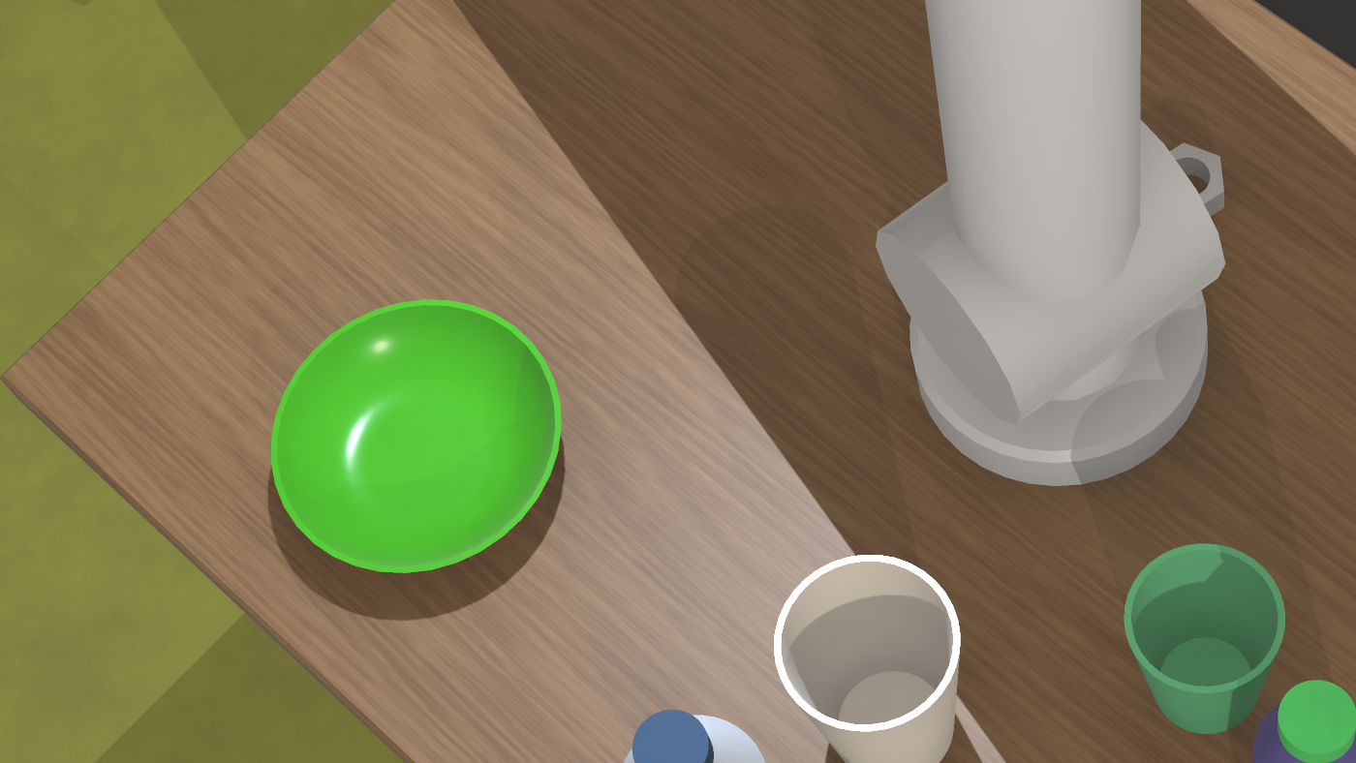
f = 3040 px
Which of the bowl @ x=416, y=436 and the surface at x=1210, y=698 is at the greater distance from the camera? Answer: bowl @ x=416, y=436
Is the cup @ x=1205, y=633 less than 2.9 m out from the lens? Answer yes or no. Answer: yes
Give the 3D distance separating the bowl @ x=416, y=436 and the cup @ x=1205, y=633. Use m. Roughly is fine. Digits only. Answer: 0.4
How far away from the viewer does the surface at x=925, y=507 sit? Use m. Roughly is fine. Digits only. Answer: 1.4
How far away from the viewer does the surface at x=1039, y=637 sit? Use m. Roughly is fine. Digits only. Answer: 1.4
Tell me the distance between the camera and the surface at x=1095, y=637. Use m. Roughly is fine. Digits only. Answer: 1.4
